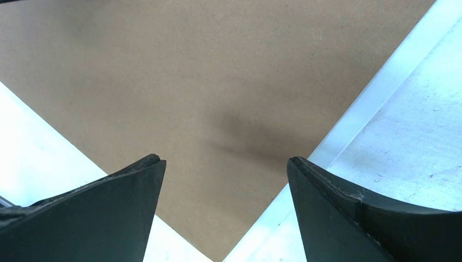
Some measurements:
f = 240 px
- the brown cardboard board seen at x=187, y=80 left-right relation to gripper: left
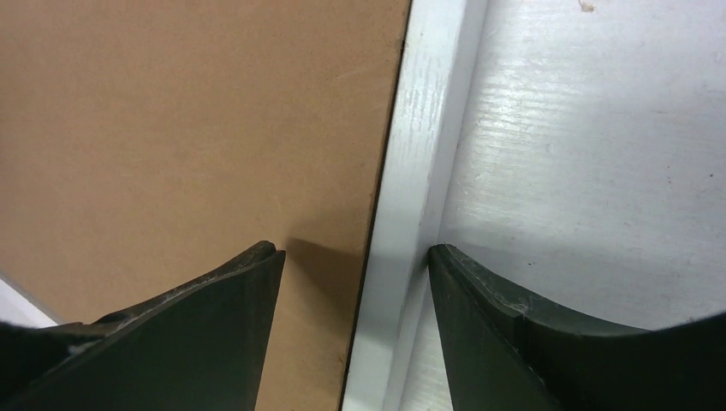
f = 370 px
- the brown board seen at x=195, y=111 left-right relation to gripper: left
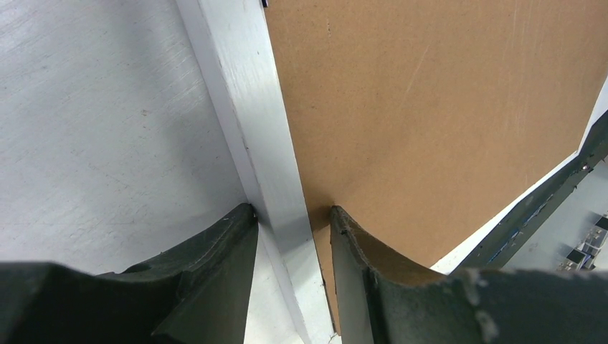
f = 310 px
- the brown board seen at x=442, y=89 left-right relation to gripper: right
